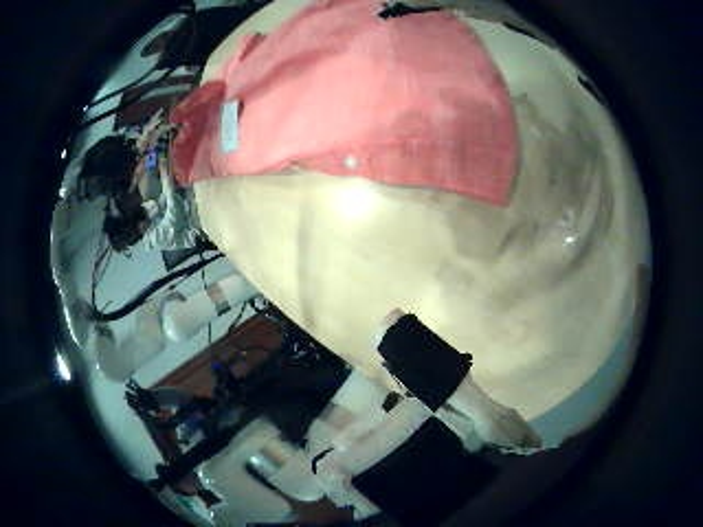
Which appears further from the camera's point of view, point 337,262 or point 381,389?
point 381,389

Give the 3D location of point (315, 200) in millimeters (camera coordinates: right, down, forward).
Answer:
(-37, -70, 191)

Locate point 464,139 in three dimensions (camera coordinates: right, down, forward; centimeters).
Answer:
(8.2, -8.2, 8.1)

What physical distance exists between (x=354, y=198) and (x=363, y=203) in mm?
11

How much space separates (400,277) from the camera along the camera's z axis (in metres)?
0.169

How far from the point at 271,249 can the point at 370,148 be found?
24.4cm

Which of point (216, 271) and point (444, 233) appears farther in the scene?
point (216, 271)

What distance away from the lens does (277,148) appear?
0.168 meters

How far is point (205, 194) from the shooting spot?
0.427 metres

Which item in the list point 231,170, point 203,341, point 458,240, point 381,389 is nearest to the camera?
point 458,240

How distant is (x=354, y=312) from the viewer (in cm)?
23.1

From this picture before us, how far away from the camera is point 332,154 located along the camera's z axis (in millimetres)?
138

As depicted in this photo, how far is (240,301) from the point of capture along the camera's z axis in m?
0.446

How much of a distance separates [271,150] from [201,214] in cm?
63.2

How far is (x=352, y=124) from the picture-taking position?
0.118 m

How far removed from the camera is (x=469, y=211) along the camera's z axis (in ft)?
0.363

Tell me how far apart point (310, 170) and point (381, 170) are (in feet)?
0.306

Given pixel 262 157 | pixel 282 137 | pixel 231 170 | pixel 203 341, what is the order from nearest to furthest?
pixel 282 137, pixel 262 157, pixel 231 170, pixel 203 341

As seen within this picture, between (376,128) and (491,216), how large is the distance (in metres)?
0.115

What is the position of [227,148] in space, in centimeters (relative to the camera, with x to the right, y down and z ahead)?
(-20.6, -19.3, 21.3)

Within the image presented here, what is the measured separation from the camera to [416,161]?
0.352ft

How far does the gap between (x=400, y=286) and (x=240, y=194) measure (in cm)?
33.6

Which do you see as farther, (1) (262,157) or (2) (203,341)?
(2) (203,341)
